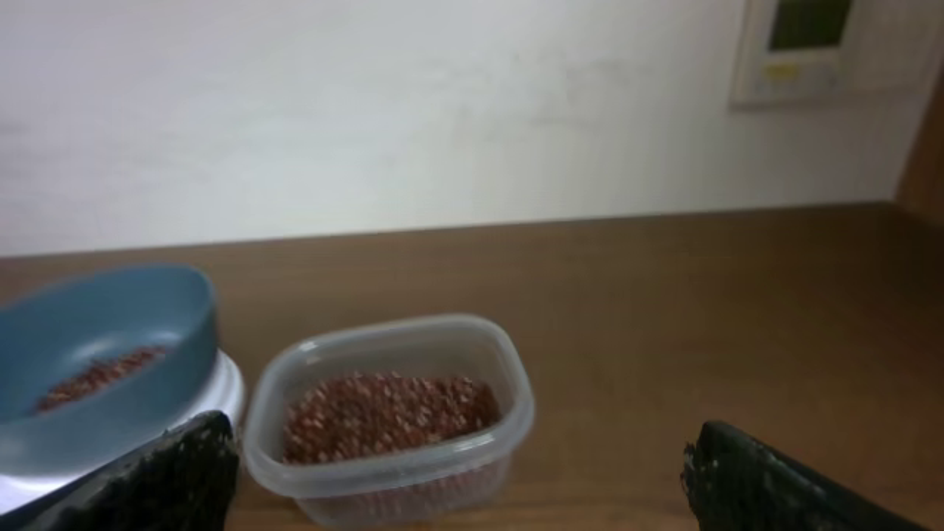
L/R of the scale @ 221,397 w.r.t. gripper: Left
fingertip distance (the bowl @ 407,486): 16.2cm
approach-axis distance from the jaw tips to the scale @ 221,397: 20.1cm
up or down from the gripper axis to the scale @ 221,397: Down
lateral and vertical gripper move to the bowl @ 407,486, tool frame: Left by 3.0cm, then down by 12.6cm
